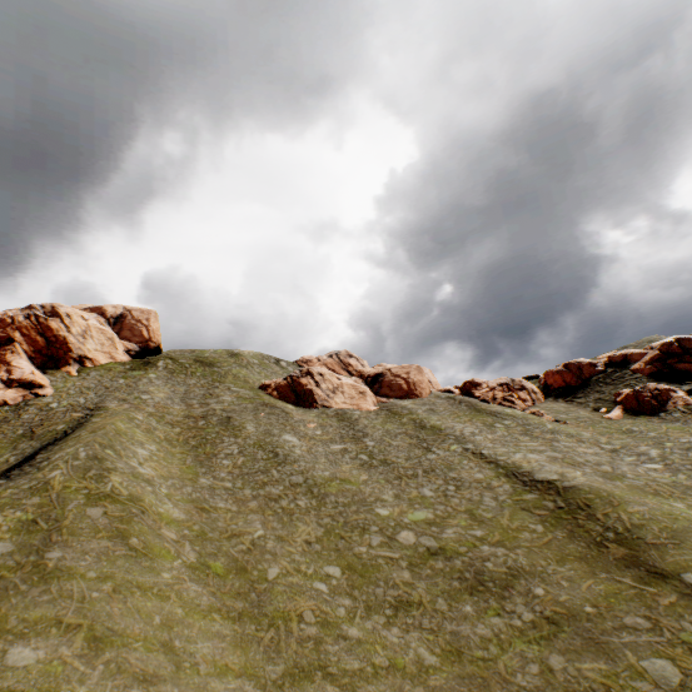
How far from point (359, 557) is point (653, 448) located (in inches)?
1300

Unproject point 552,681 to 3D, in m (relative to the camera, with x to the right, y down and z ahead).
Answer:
(8.30, 13.62, 16.67)

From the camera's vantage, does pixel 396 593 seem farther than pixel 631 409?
No

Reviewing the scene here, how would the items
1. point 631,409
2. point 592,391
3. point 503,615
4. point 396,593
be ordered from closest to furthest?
point 503,615, point 396,593, point 631,409, point 592,391

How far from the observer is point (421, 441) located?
137ft

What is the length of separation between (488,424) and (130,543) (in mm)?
37275

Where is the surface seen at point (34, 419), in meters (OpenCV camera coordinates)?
(-34.77, 8.35, 42.89)

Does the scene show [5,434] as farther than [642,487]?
Yes

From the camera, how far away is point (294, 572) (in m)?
22.9

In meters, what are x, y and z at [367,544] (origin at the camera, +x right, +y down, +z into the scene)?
(1.29, 12.82, 25.76)

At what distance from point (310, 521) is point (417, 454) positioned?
1431cm

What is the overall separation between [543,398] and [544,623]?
50431 millimetres

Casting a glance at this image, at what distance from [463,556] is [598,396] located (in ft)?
148

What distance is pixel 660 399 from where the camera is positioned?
5080cm

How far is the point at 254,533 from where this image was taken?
26044mm

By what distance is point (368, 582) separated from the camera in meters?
22.5

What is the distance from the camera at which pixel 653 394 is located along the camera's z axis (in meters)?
51.3

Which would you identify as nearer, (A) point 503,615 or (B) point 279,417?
(A) point 503,615

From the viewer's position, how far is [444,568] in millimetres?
23592

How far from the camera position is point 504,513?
28.6 m

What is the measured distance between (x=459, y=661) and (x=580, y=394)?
53004 millimetres

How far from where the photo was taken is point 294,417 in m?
49.1

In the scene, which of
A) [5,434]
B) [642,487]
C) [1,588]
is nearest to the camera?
[1,588]
